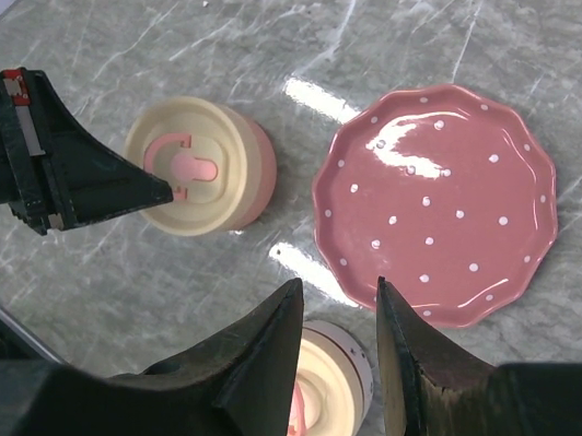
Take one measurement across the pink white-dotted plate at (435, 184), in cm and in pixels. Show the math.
Physical span ≈ 19.0 cm
Opposite edges: (326, 160), (545, 253)
Apparent span = √((545 − 326)² + (253 − 160)²) = 238 px
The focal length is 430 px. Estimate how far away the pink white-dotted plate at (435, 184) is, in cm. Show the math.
Depth = focal length × physical span ÷ apparent span = 430 × 19.0 ÷ 238 = 34.3 cm
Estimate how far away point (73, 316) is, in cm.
49.5
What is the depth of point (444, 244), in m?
0.356
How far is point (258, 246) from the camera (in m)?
0.418
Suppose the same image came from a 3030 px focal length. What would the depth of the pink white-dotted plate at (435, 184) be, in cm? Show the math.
Depth = focal length × physical span ÷ apparent span = 3030 × 19.0 ÷ 238 = 241.9 cm
